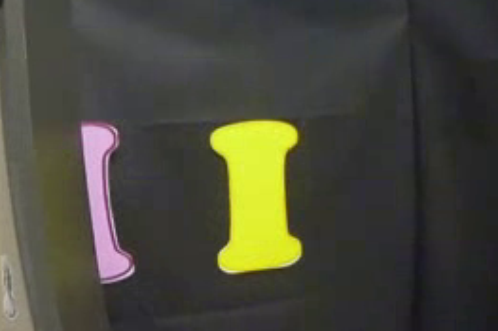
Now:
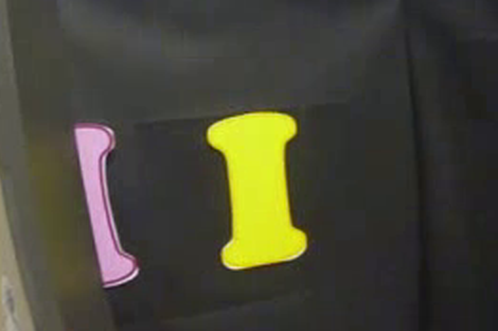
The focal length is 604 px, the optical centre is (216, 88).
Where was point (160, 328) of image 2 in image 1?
[153, 326]
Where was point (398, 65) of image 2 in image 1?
[402, 79]
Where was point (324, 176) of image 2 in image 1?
[323, 185]
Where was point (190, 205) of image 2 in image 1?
[189, 207]
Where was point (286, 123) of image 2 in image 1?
[288, 132]
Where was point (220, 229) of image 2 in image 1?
[217, 233]
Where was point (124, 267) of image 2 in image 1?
[120, 265]
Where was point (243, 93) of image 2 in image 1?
[247, 100]
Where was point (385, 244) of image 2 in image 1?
[379, 255]
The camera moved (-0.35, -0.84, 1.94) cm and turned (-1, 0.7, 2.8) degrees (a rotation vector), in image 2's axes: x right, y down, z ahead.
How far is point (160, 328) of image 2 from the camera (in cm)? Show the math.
Same point in image 1: (153, 326)
Lens distortion: too large to triangulate
Depth ≈ 101.9 cm
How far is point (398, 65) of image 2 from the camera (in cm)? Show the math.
Same point in image 1: (402, 79)
Lens distortion: too large to triangulate
Depth ≈ 118.3 cm
